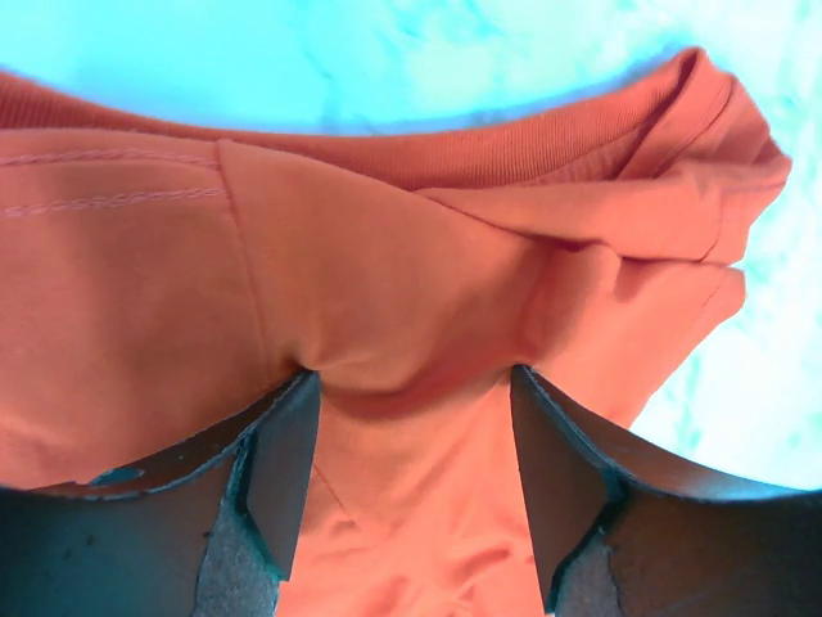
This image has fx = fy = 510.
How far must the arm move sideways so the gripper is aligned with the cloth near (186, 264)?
54 mm left

